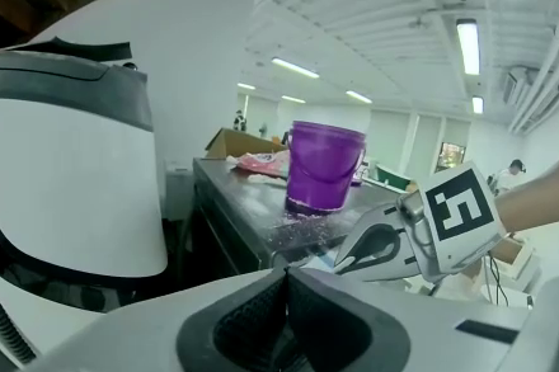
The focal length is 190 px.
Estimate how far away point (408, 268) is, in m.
0.170
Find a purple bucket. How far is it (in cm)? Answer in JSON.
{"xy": [325, 152], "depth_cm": 34.6}
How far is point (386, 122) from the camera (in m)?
5.156
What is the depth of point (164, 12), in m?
0.971
